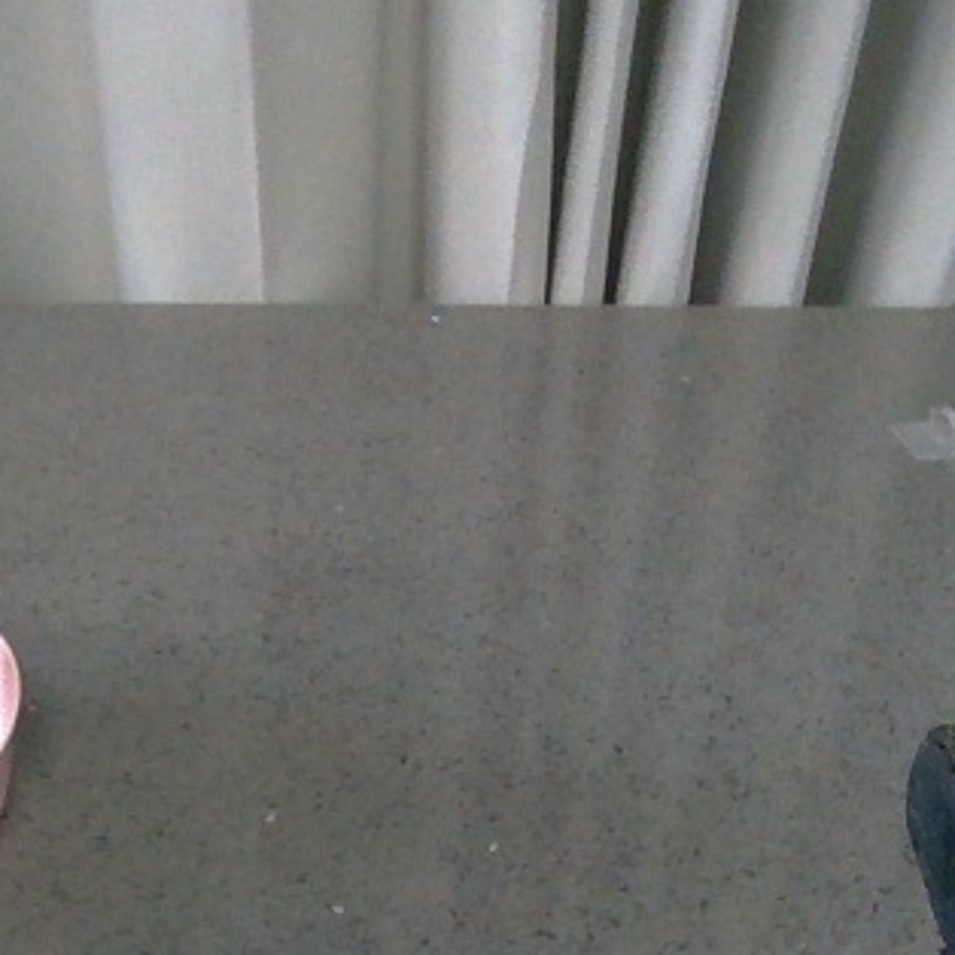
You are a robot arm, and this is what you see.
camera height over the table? 30.6 cm
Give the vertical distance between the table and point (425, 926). 0.0 cm
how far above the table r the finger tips 23.2 cm
